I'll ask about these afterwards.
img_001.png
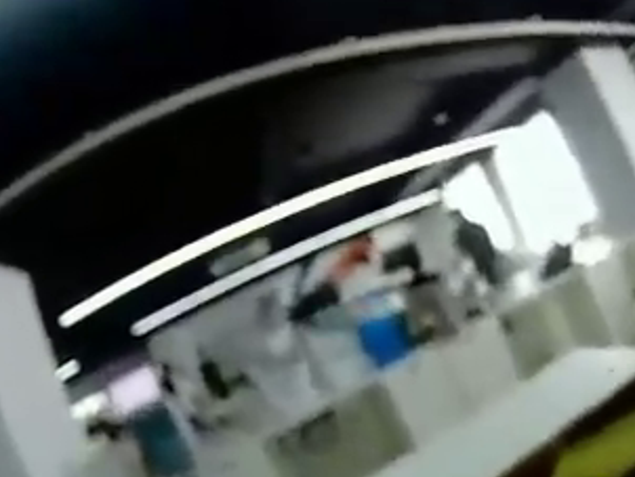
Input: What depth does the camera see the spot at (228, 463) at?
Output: About 2.16 metres.
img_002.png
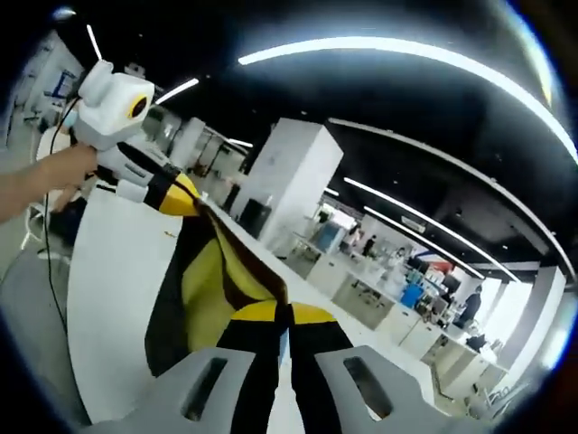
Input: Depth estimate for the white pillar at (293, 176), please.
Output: 3.01 metres.
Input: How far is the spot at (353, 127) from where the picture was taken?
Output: It's roughly 2.73 metres from the lens.
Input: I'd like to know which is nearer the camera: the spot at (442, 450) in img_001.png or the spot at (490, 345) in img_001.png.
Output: The spot at (442, 450) in img_001.png is nearer the lens.
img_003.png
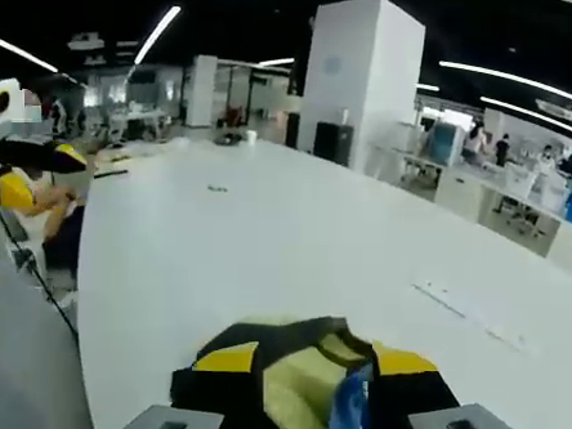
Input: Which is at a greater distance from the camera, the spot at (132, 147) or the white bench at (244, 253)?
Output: The spot at (132, 147) is deeper.
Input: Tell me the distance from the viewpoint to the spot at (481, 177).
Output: The spot at (481, 177) sits about 2.00 metres away.
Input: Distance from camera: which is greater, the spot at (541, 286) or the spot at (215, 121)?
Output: My answer is the spot at (215, 121).
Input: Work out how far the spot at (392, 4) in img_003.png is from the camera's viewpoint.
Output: Somewhere near 2.27 metres.
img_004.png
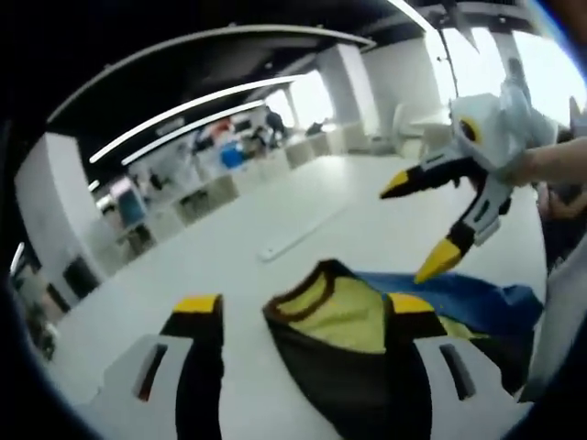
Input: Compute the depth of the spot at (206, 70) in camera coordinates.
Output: I'd say 2.68 metres.
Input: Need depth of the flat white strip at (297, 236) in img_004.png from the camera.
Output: Looks like 0.51 metres.
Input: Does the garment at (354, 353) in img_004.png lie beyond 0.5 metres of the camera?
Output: no
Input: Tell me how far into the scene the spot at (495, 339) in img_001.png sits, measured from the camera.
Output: About 2.43 metres from the camera.
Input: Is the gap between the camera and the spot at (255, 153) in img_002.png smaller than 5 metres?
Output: yes
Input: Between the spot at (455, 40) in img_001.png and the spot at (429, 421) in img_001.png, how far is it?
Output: 2.75 metres or so.
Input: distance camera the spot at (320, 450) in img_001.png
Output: Depth: 4.34 metres.
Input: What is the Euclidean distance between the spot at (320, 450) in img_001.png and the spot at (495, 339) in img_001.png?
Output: Approximately 2.72 metres.
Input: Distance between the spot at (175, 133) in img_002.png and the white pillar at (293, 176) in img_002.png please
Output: roughly 6.48 metres
